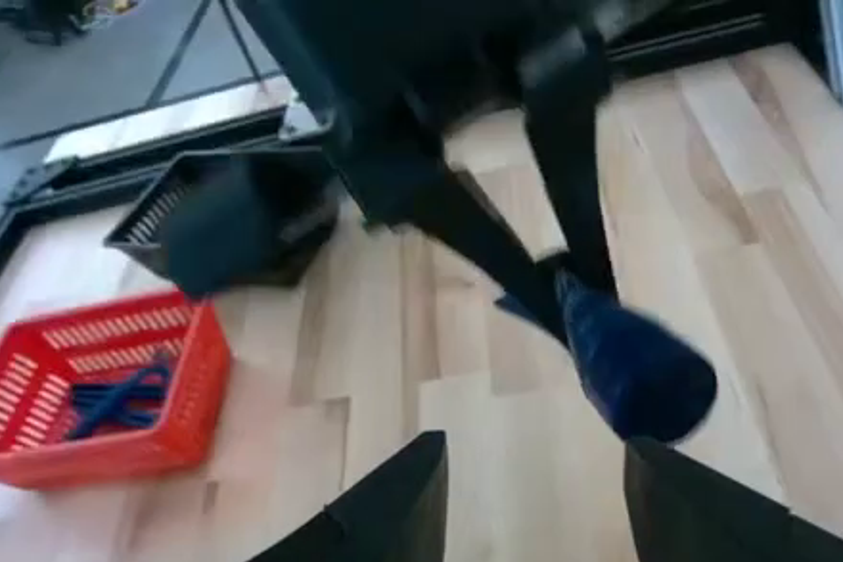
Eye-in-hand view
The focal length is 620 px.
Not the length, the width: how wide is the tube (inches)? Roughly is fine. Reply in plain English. The tube is approximately 1 in in width.
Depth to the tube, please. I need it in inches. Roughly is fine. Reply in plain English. The distance from the camera to the tube is 6 in.
